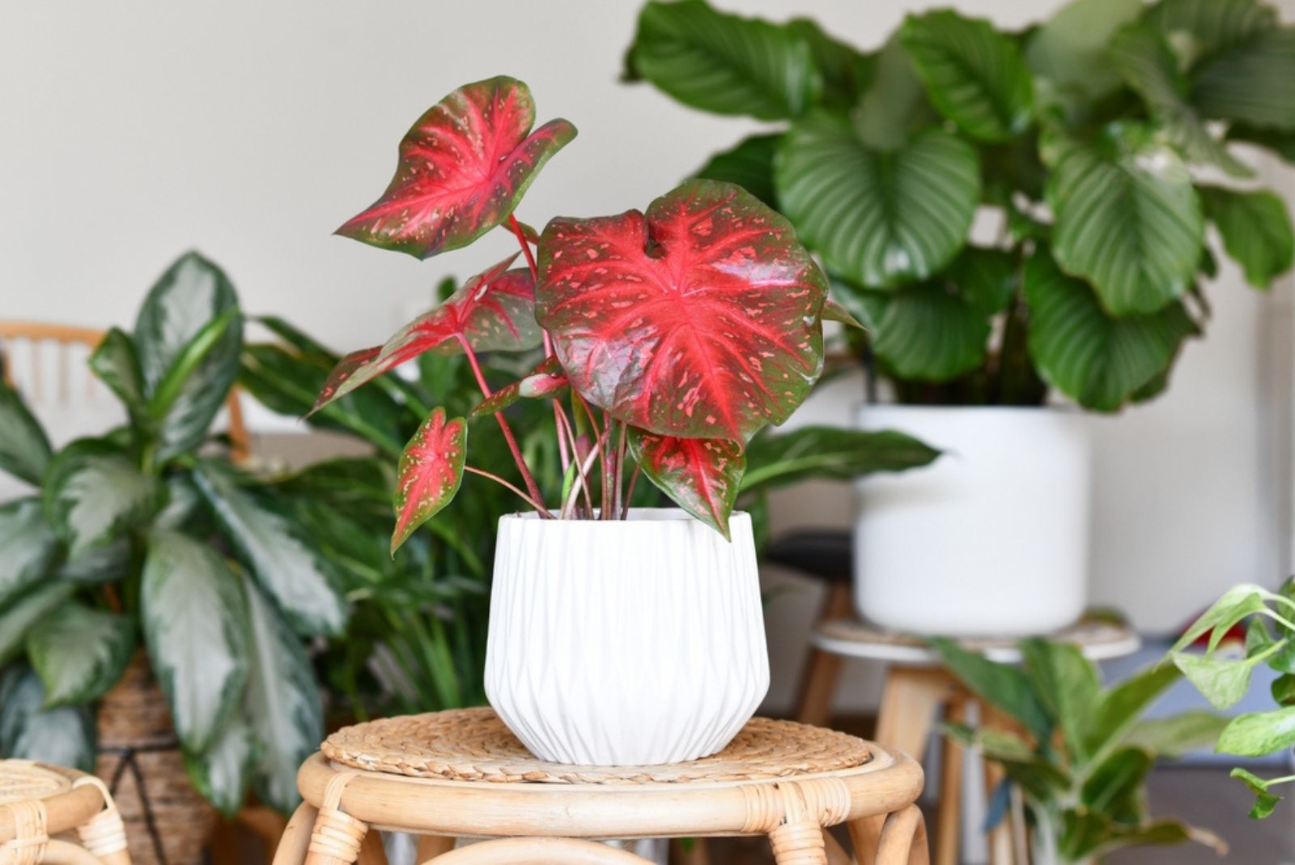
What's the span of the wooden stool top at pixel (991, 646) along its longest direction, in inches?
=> Approximately 13.2 in.
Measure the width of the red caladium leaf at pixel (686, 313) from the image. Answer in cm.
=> Approximately 14.5 cm.
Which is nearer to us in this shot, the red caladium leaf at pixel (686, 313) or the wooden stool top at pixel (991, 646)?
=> The red caladium leaf.
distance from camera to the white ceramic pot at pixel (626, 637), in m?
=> Approximately 1.085 m.
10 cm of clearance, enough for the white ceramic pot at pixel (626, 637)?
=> No.
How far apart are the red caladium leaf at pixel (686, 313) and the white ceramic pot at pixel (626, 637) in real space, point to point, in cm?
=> Approximately 17.5 cm.
